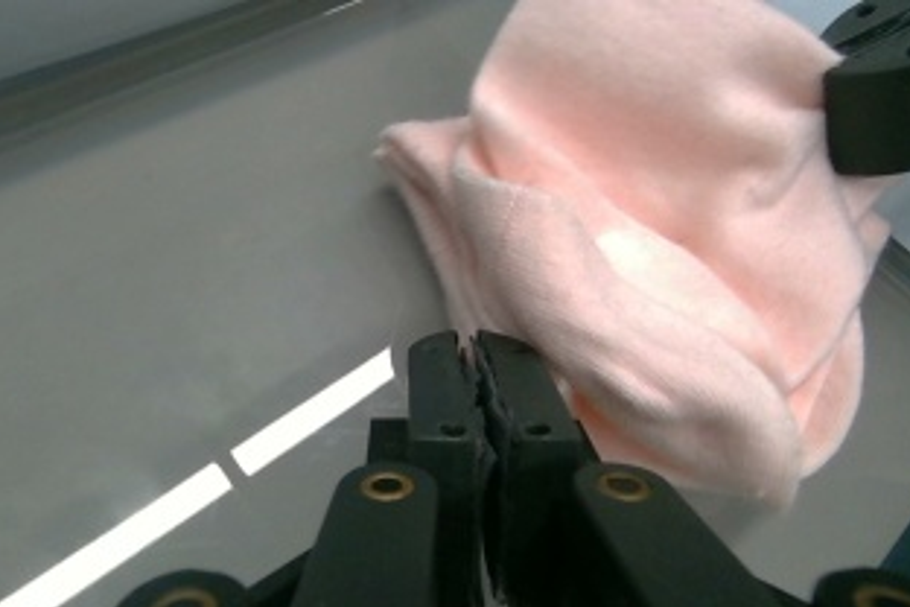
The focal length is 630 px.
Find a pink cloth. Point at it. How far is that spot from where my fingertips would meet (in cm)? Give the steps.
Where the fingertips would meet: at (461, 386), depth ≈ 11.2 cm
Pink cloth: at (648, 232), depth ≈ 10.2 cm
Forward = object depth - fingertip depth = 10.2 - 11.2 = -1.0 cm
Right of the fingertips ≈ 3.0 cm
Down from the fingertips ≈ -2.6 cm
Distance = √(forward² + right² + down²) = √((-1.0)² + 3.0² + (-2.6)²) = 4.1 cm
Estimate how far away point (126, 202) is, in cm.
12.5
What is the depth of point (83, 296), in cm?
11.5
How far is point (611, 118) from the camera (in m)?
0.103
